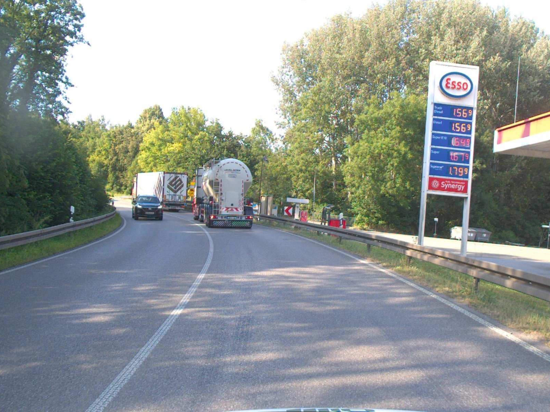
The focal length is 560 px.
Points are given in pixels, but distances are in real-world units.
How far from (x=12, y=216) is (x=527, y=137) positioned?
18.1 m

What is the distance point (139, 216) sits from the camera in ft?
131

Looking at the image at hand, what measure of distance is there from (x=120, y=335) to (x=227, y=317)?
1.51 m

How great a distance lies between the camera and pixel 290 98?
261 ft

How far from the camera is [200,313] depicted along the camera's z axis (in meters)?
7.79

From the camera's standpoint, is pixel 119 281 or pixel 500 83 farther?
pixel 500 83

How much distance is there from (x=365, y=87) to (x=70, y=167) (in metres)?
51.2

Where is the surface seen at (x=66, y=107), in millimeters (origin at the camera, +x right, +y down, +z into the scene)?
(-15652, -7052, 42560)

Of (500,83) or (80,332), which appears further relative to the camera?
(500,83)

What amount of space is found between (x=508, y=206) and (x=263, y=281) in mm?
74874

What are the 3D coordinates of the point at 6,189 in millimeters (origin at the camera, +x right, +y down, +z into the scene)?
(-9039, -548, 19166)

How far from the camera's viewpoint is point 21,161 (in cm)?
2051

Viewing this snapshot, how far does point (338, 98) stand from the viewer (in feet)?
232

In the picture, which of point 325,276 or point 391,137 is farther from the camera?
point 391,137

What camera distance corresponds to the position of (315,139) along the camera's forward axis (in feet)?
228

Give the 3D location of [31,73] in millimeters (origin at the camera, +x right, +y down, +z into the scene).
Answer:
(-17661, -9196, 41208)

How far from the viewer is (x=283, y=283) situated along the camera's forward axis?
422 inches

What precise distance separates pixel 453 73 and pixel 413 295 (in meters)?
12.3

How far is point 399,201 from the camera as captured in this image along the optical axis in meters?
60.6

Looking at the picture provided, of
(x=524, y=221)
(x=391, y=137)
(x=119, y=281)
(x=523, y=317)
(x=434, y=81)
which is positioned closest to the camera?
(x=523, y=317)

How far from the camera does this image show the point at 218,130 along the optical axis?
78.1m

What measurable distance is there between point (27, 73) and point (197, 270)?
35228mm

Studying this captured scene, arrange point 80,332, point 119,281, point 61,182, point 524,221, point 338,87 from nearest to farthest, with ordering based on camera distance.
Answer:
point 80,332 → point 119,281 → point 61,182 → point 338,87 → point 524,221
